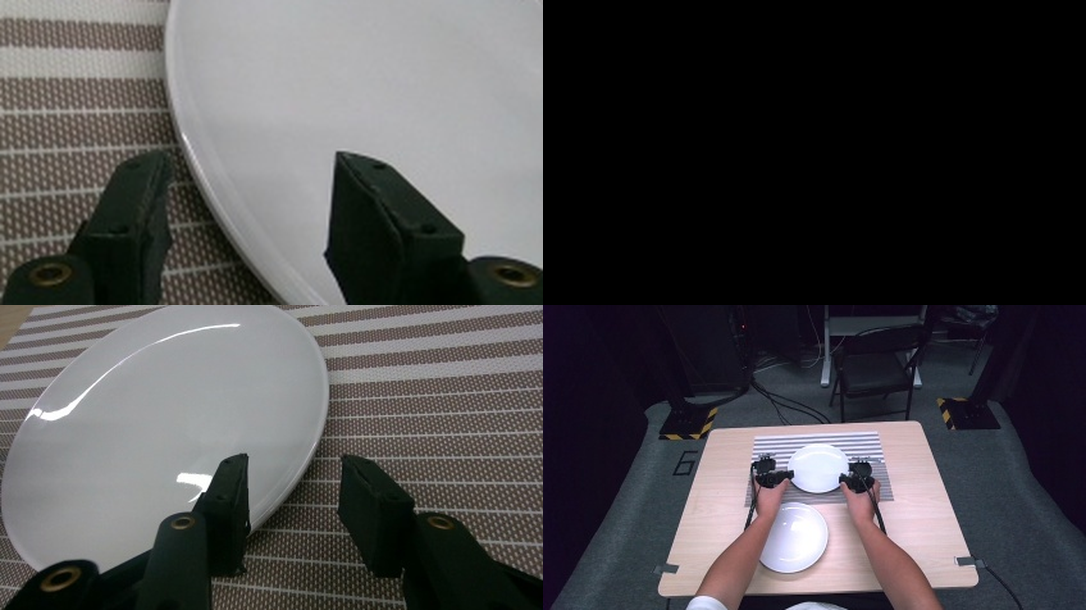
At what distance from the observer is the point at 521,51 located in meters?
0.24

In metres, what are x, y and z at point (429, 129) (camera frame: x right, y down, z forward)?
(0.059, -0.008, 0.197)

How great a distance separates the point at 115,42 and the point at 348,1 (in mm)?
100

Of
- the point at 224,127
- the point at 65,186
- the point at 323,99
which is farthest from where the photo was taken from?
the point at 323,99

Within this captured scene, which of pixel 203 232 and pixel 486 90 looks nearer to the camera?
pixel 203 232

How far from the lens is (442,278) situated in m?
0.07

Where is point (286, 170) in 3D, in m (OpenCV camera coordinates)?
(0.004, 0.006, 0.159)

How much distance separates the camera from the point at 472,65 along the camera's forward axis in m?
0.23

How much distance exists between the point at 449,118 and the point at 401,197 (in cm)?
13.9

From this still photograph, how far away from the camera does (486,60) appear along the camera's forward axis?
0.761 ft

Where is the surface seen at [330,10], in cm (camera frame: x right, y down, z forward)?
(2.2, -5.7, 20.4)

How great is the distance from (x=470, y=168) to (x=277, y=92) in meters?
0.08

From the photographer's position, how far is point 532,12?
0.24 meters

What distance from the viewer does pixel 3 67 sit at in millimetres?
138

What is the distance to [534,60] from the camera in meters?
0.24

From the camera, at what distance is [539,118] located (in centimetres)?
22.7

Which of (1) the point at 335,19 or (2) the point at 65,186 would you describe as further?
(1) the point at 335,19

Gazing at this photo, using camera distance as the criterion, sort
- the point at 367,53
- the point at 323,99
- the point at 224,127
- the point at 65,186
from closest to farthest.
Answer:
the point at 65,186
the point at 224,127
the point at 323,99
the point at 367,53

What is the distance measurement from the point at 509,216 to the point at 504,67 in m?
0.07

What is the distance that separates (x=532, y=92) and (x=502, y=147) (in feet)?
0.13

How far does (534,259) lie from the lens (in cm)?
18.5

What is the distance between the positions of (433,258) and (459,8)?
198 millimetres
